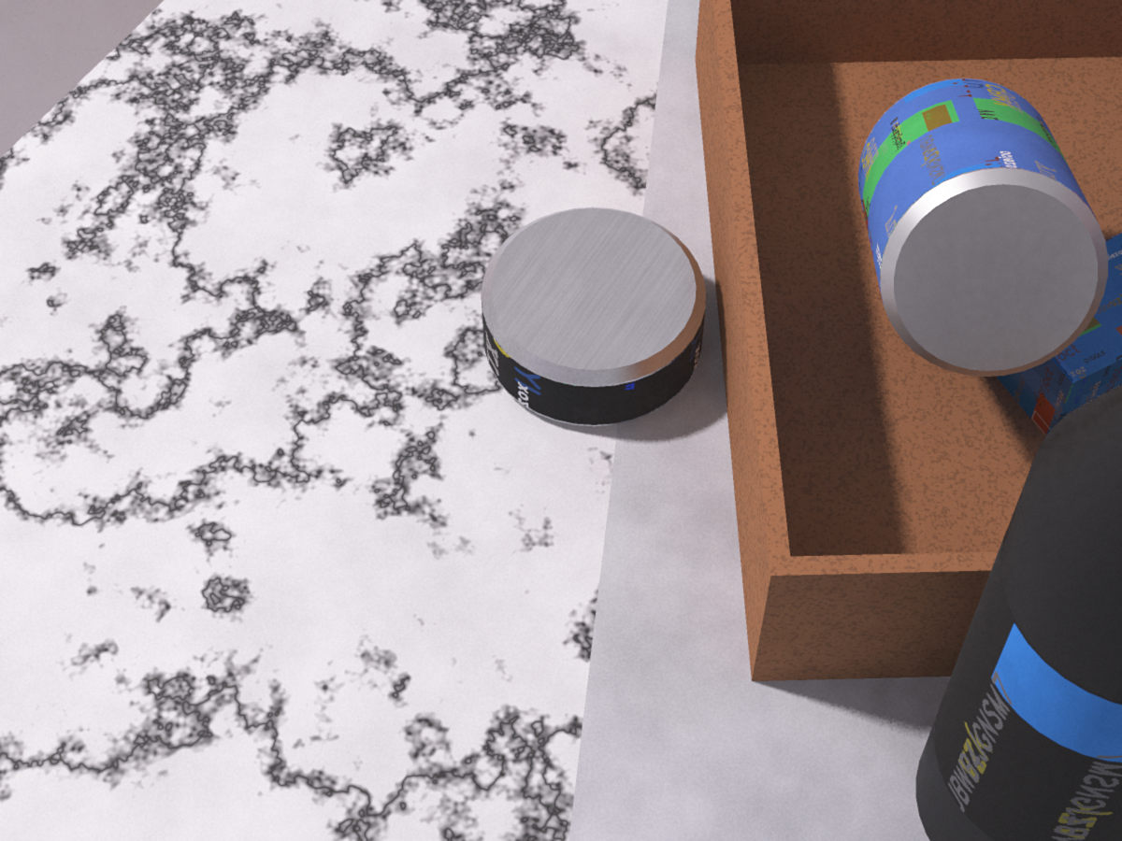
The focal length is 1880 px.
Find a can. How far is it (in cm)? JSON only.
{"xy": [979, 230], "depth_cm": 61.0}
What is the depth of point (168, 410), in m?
0.72
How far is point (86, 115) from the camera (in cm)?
80.6
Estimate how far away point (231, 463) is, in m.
0.71
